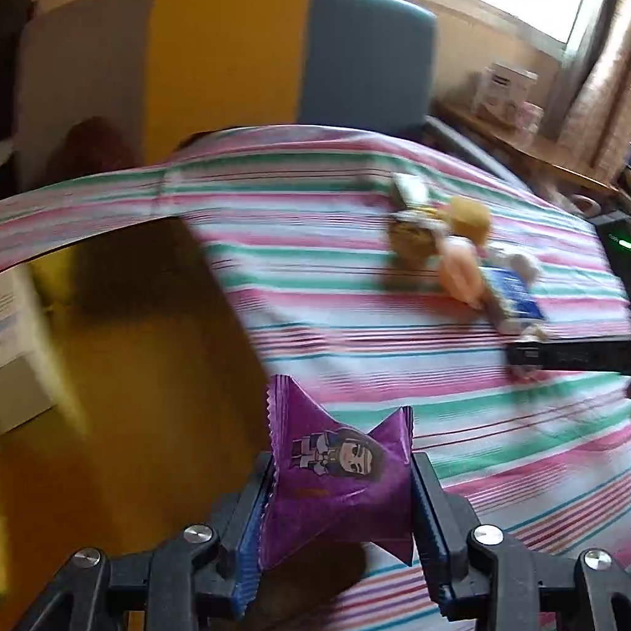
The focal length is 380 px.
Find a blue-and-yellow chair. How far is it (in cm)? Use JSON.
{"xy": [288, 59], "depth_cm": 70.0}
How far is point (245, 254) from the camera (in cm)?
33.2
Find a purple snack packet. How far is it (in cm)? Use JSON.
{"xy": [341, 477], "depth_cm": 10.4}
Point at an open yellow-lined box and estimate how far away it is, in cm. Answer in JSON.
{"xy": [134, 399], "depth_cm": 21.8}
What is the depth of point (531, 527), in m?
0.21
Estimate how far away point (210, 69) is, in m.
0.66
